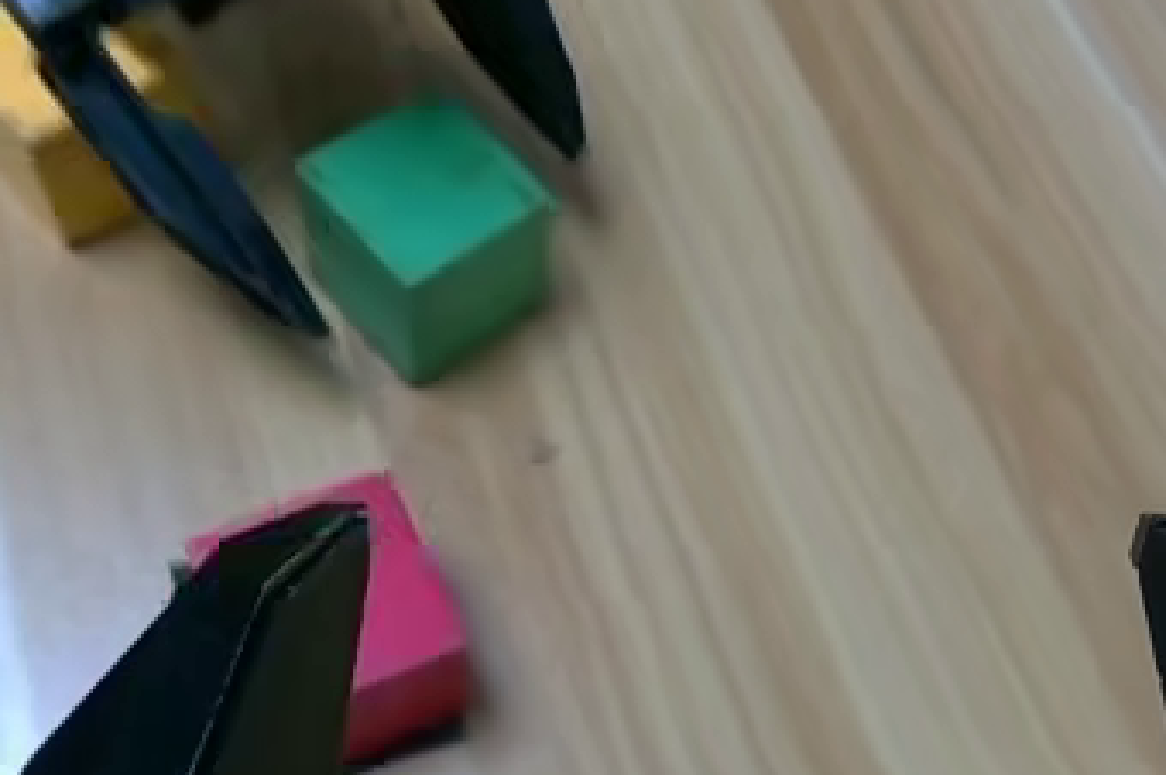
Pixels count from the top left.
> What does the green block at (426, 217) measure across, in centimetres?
5.2 centimetres
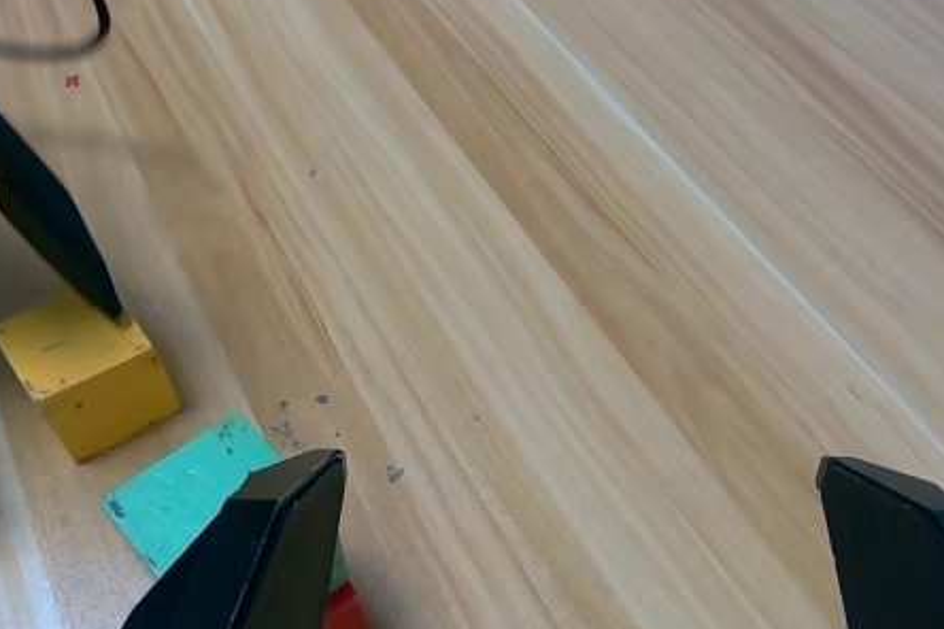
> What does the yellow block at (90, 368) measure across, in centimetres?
4.0 centimetres
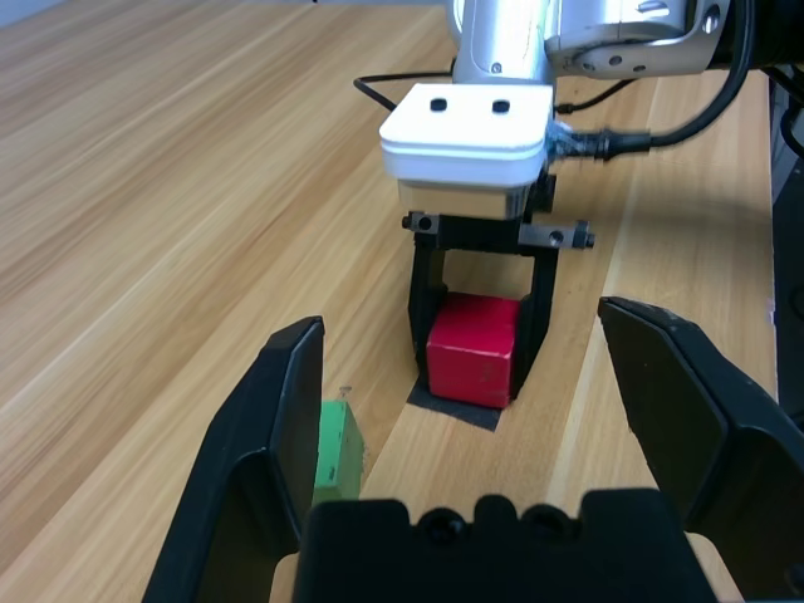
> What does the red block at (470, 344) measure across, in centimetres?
4.0 centimetres
